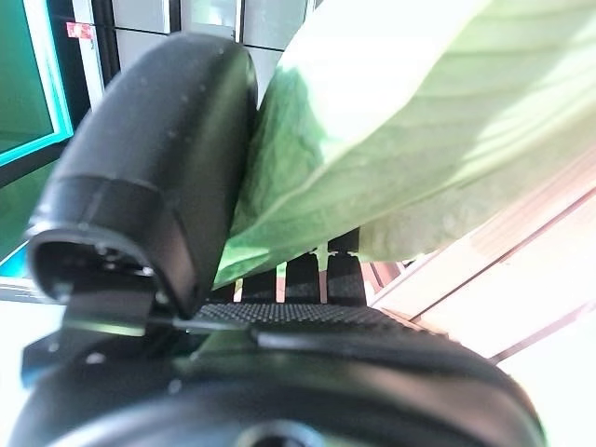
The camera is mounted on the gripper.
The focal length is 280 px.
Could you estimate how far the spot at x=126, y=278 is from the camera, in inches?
~2.1 inches
